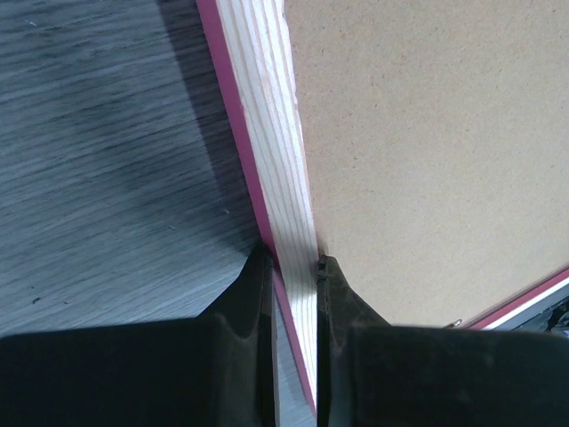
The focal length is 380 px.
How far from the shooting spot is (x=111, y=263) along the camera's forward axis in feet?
0.412

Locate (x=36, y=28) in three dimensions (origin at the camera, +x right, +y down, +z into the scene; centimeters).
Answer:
(-5.1, -3.8, 8.2)

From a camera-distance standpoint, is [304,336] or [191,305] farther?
[304,336]

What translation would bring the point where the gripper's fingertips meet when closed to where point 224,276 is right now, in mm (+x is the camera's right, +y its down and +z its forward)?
(-30, 6, 2)

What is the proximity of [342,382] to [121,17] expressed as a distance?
0.087 m

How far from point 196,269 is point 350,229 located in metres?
0.065

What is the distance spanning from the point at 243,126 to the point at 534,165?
0.163 m

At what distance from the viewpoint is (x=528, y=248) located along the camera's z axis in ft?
0.824

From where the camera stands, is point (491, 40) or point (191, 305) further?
point (191, 305)

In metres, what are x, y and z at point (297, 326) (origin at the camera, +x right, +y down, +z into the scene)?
(0.006, 0.052, 0.176)

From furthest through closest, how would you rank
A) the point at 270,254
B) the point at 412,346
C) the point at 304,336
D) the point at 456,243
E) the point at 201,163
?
the point at 456,243, the point at 304,336, the point at 270,254, the point at 201,163, the point at 412,346

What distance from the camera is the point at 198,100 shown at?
4.13 inches

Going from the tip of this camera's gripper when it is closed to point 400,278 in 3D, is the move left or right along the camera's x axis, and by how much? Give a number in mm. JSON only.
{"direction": "right", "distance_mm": 56}

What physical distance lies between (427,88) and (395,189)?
0.043 meters

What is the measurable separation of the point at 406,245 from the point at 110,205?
133 millimetres

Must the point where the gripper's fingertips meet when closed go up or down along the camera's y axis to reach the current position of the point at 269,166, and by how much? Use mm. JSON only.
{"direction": "up", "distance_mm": 33}

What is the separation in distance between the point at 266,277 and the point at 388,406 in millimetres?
84

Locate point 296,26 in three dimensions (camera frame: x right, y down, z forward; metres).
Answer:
(0.003, -0.049, 0.100)

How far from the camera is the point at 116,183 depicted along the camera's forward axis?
4.32 inches

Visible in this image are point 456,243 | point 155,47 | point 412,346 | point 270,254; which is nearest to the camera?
point 412,346

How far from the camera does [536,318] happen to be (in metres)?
0.398

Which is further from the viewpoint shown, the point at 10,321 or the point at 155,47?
the point at 10,321

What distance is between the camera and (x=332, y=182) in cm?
14.0

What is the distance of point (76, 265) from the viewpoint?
0.121 m

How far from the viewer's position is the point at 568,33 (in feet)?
0.462

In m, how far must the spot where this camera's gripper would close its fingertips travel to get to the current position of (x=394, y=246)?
0.057

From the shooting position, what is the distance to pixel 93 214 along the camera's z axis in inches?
4.44
